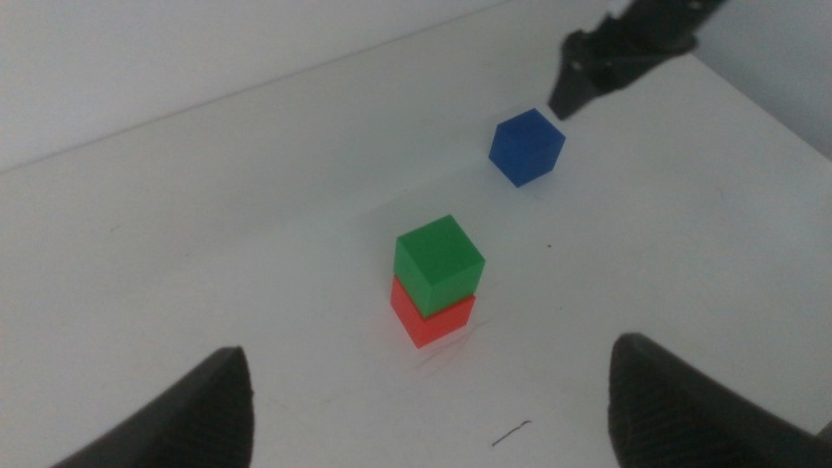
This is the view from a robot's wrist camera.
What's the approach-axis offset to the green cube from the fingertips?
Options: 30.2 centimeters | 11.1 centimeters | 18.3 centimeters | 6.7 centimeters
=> 30.2 centimeters
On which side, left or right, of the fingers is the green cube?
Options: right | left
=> right
